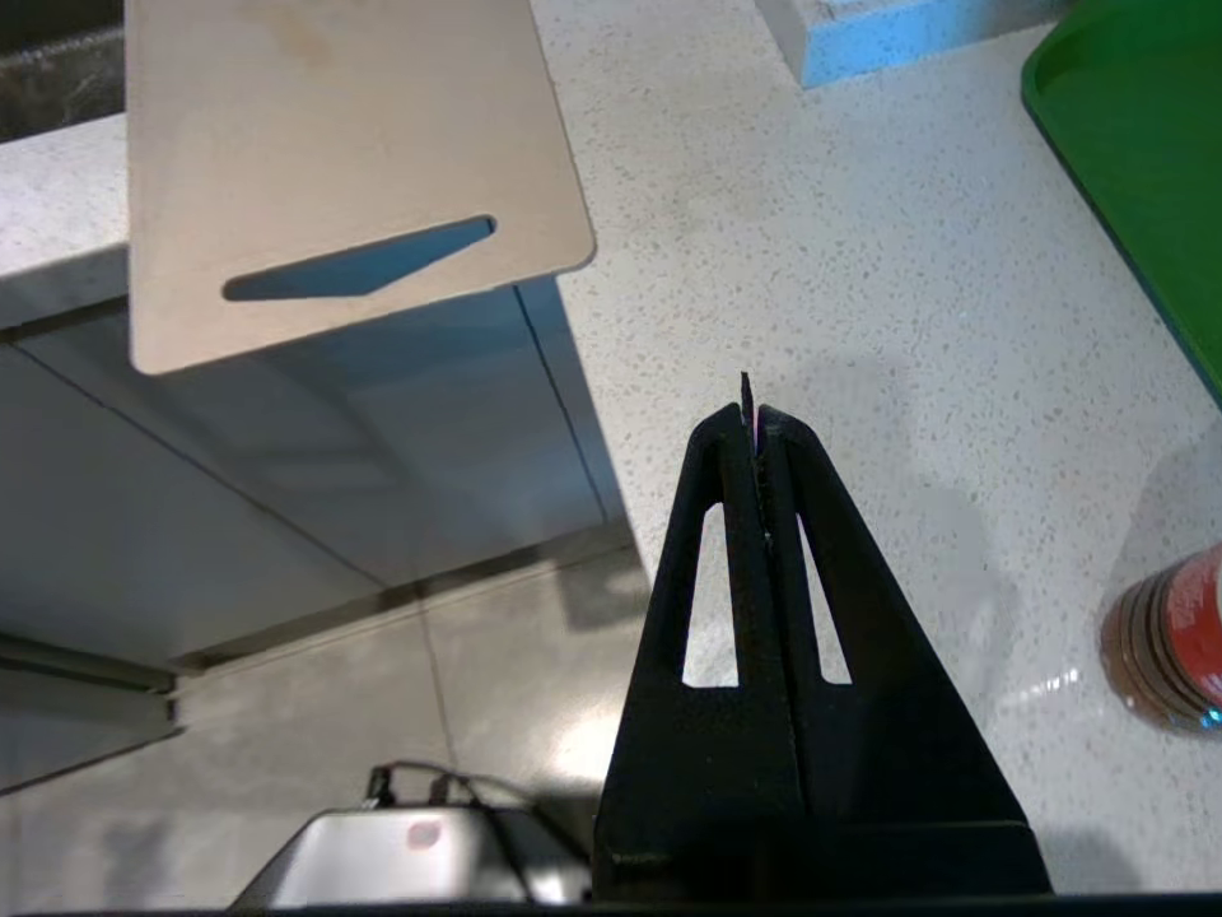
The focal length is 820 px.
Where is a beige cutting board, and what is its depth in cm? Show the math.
Position in the image: (348, 125)
Opposite edges: (130, 186), (576, 180)
Span in the image = sqrt((576 - 130)^2 + (186 - 180)^2) = 446 px
Real span ≈ 26.5 cm
Distance from the camera = focal length * real span / span in the image = 820 * 26.5 / 446 = 48.7 cm
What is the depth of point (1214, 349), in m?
0.408
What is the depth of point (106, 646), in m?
1.027
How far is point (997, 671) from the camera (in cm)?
35.8
